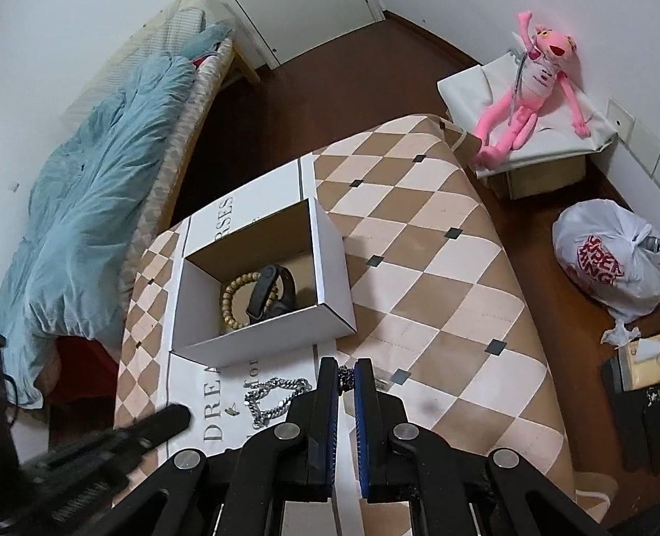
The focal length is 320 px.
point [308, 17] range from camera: 179 centimetres
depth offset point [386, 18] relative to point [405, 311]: 156 centimetres
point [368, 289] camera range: 31 centimetres
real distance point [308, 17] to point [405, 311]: 238 centimetres
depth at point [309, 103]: 152 centimetres
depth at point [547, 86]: 55 centimetres
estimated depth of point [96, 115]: 142 centimetres
